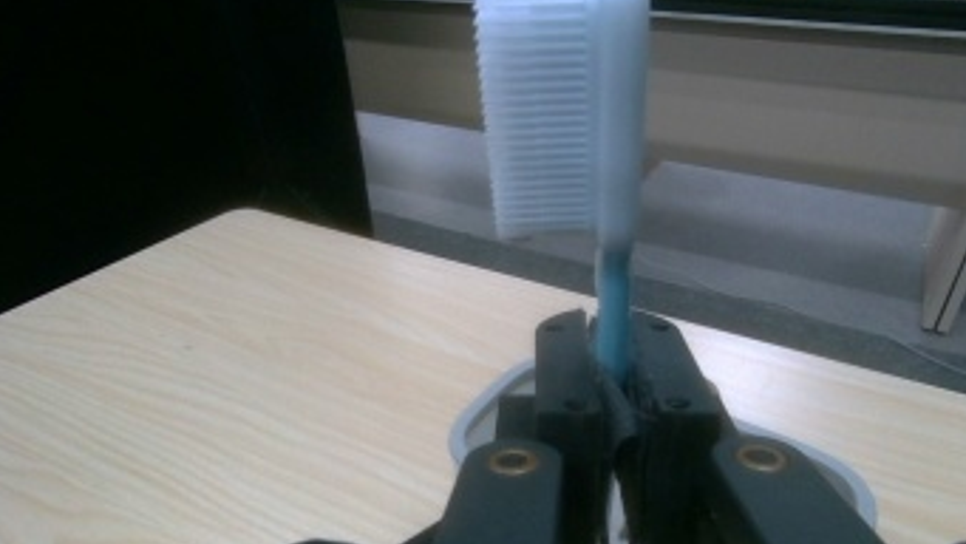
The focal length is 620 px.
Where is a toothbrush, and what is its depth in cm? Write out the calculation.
Pixel: (562, 29)
Edge pixels: (494, 181), (638, 181)
Size in pixels = 638 − 494 = 144 px
True size ≈ 1.9 cm
Depth = focal length × true size / size in pixels = 620 × 1.9 / 144 = 8.2 cm
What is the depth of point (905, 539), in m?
0.323
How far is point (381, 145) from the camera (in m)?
2.738
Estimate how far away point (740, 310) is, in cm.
165.6
